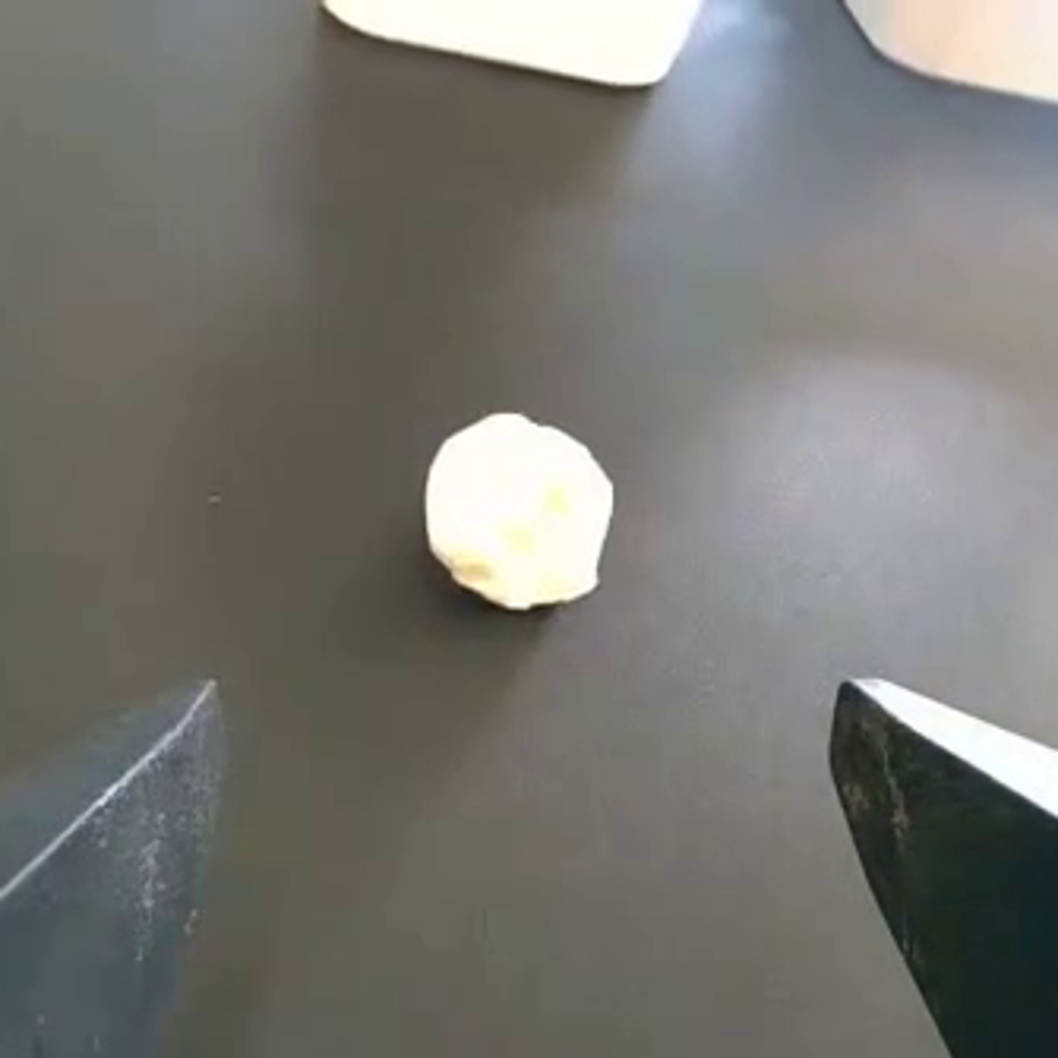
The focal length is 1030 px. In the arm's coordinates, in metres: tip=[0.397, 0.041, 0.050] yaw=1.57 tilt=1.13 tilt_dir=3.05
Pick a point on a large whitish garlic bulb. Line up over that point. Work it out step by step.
Large whitish garlic bulb: at (519, 494)
Where the gripper would land: (458, 955)
Error right in the image ~ 0.004 m
Error up in the image ~ 0.066 m
Image right, in the arm's axes = (cos(yaw), sin(yaw)) = (cos(1.57), sin(1.57)) = (0.001, 1.000)
Image up, in the arm's axes = (-sin(yaw), cos(yaw)) = (-1.000, 0.001)
Move = error right * image right + error up * image up = 0.004 * (0.001, 1.000) + 0.066 * (-1.000, 0.001) = (-0.066, 0.004) m
New position = tip + move = (0.397, 0.041) + (-0.066, 0.004) = (0.331, 0.045) m
Length of the move = sqrt((-0.066)**2 + 0.004**2) = 0.066 m
Already lined up (within 0.02 m)? 0.066 >= 0.02, so no
